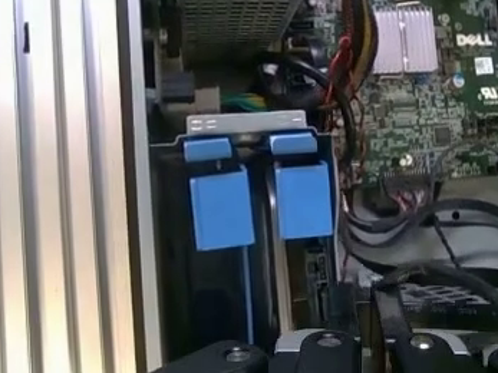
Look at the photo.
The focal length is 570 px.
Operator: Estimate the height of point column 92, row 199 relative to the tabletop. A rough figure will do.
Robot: Its height is 0 centimetres.
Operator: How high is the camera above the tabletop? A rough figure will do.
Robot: The camera is at 37 centimetres.
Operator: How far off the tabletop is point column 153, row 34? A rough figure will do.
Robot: It's 14 centimetres up.
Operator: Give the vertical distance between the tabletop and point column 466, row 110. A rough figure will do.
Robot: It's 3 centimetres up.
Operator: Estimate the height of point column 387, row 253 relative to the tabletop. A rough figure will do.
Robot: It's 2 centimetres up.
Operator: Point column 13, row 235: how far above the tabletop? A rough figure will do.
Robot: It's 0 centimetres up.
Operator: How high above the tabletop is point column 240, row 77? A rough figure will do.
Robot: Its height is 3 centimetres.
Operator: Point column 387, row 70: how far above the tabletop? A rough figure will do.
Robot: It's 4 centimetres up.
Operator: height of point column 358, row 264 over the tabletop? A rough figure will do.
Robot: Its height is 2 centimetres.
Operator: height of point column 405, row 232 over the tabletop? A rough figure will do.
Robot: It's 3 centimetres up.
